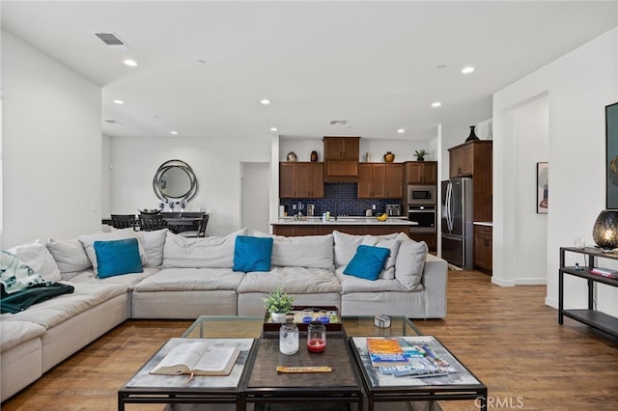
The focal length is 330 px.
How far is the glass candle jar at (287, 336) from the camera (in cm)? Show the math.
Opposite edges: (289, 321), (289, 355)
Real span ≈ 18.7 cm
Span in pixels = 355 - 321 = 34 px
Distance from the camera = focal length * real span / span in pixels = 330 * 18.7 / 34 = 181.5 cm
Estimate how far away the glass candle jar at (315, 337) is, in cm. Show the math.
Opposite edges: (316, 321), (316, 353)
Real span ≈ 18.0 cm
Span in pixels = 353 - 321 = 32 px
Distance from the camera = focal length * real span / span in pixels = 330 * 18.0 / 32 = 185.6 cm
